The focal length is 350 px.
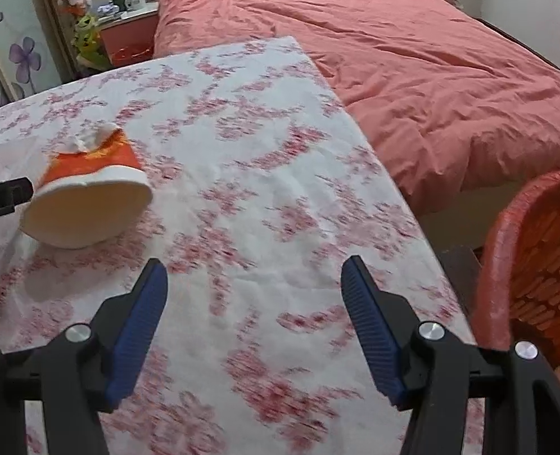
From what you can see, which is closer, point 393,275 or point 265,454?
point 265,454

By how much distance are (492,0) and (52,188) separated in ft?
11.020

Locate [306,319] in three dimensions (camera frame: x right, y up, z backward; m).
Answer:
(0.013, -0.045, -0.164)

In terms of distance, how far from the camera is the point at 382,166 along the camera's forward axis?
0.229m

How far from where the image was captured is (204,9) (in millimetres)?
1389

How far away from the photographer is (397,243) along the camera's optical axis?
18.8cm

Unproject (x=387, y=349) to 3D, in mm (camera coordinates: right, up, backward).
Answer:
(27, -31, -81)

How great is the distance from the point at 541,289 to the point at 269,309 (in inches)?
13.29

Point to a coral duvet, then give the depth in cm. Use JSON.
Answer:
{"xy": [398, 62], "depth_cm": 88.6}

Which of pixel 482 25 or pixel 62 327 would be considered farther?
pixel 482 25

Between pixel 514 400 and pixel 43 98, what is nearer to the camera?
pixel 514 400

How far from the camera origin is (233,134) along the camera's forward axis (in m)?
0.262

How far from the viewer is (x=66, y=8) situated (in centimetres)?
156.6

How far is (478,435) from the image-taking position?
0.381ft

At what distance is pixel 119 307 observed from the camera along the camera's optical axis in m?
0.088

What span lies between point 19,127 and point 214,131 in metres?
0.265

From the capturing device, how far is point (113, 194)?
0.179m

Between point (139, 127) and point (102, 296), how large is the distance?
0.168m
